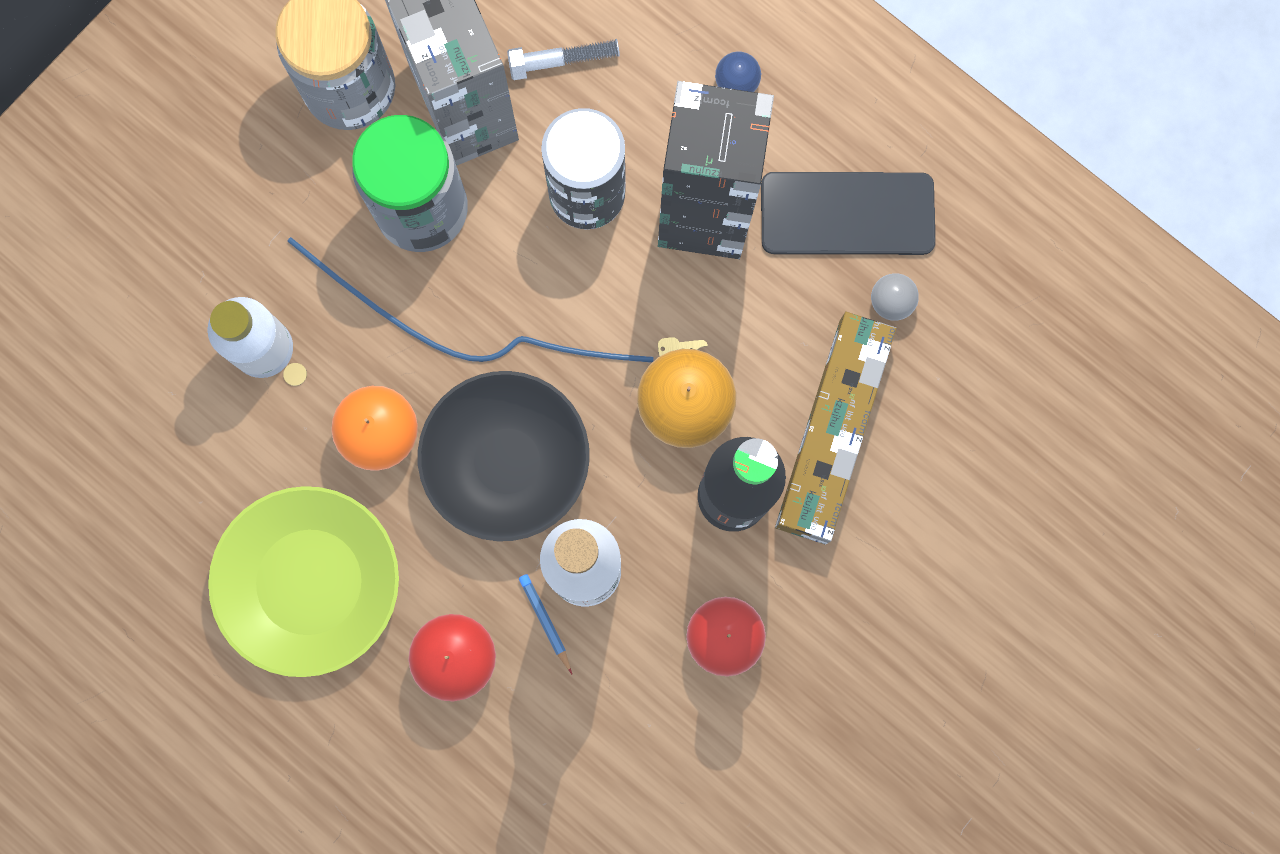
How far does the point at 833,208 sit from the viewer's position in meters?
1.297

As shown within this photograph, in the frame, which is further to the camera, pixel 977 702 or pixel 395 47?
pixel 395 47

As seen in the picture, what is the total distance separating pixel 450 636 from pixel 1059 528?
51.4cm

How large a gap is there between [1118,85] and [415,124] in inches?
51.14

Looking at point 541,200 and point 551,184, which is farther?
point 541,200

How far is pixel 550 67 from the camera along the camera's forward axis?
1311mm

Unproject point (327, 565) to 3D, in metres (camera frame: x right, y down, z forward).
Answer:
(-0.259, 0.115, 1.251)

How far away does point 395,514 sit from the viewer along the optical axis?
4.139ft

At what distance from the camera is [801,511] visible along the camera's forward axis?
1227 millimetres

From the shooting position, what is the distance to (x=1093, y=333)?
50.81 inches

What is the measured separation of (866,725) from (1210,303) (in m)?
0.469

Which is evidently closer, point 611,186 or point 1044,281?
point 611,186

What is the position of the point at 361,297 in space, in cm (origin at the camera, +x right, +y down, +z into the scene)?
(-23.8, -11.0, 128.5)

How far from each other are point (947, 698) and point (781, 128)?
1.665 feet

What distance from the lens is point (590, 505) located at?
126.4 centimetres

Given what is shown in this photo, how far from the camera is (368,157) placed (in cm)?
117.4

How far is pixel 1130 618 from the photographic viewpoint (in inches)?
49.35
